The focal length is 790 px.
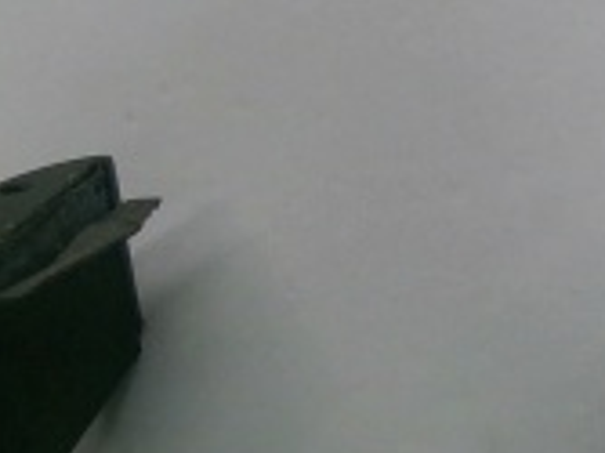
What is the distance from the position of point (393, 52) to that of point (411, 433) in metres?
0.052

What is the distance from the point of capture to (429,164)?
0.104 meters

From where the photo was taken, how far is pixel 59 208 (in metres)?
0.081

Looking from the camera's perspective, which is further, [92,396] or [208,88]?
[208,88]

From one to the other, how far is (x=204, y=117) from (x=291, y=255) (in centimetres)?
2.4

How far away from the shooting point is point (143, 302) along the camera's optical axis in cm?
10.5

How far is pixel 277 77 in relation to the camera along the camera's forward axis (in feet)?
0.370

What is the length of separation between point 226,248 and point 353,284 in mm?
17

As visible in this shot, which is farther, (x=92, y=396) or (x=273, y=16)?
(x=273, y=16)

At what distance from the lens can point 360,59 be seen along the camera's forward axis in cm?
11.1

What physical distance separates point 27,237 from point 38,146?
43mm

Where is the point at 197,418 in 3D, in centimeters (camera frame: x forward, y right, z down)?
(9.8, -1.2, 2.3)

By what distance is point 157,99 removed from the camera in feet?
0.377

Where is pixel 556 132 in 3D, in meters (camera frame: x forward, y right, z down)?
(0.102, 0.034, -0.013)

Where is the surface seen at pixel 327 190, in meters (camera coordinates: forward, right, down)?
(0.105, 0.004, -0.005)

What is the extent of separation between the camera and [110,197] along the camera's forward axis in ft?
0.290

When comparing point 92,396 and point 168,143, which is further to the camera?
point 168,143

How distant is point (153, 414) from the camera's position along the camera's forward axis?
0.327 feet

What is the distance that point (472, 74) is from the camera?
0.107 meters

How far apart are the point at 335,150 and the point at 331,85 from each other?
0.033ft
